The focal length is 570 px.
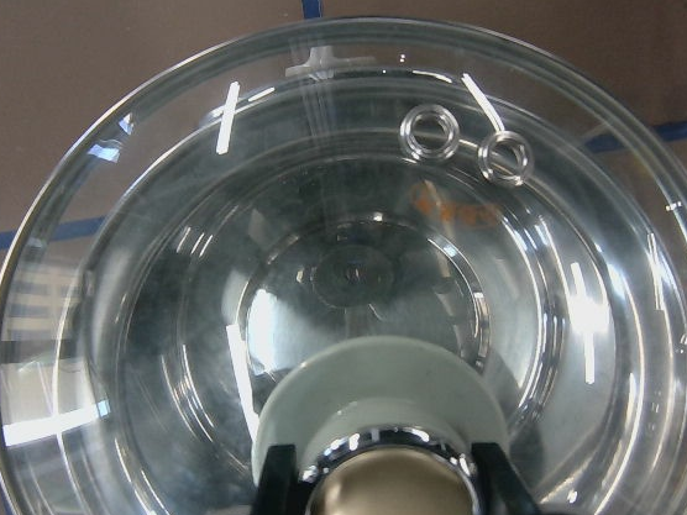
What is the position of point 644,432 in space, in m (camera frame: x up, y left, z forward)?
(-0.065, -0.112, 0.211)

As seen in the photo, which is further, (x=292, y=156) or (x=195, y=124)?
(x=292, y=156)

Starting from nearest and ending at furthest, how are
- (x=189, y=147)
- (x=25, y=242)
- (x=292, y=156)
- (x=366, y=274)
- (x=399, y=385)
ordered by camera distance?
(x=399, y=385) → (x=25, y=242) → (x=189, y=147) → (x=292, y=156) → (x=366, y=274)

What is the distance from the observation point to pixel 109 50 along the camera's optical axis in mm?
312

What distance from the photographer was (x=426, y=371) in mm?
162

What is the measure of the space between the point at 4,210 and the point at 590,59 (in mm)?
341

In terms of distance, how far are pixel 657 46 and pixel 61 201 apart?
31.1 centimetres

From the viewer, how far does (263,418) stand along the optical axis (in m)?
0.159

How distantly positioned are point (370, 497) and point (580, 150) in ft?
0.446

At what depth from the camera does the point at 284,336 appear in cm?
25.9

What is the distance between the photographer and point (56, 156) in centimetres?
32.2

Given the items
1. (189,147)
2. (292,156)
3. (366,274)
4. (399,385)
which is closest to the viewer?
(399,385)

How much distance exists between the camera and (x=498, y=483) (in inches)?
5.12

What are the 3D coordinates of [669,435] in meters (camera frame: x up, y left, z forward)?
(-0.064, -0.117, 0.204)

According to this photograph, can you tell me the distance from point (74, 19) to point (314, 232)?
0.612ft

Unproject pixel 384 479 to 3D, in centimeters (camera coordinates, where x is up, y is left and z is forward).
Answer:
(-5.2, -1.0, 13.3)

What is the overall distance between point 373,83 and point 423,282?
9.7cm

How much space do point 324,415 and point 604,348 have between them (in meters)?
0.127

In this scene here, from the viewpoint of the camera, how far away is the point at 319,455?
0.138 meters

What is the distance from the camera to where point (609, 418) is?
222mm

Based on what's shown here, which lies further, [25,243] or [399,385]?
[25,243]

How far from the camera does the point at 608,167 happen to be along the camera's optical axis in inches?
7.65
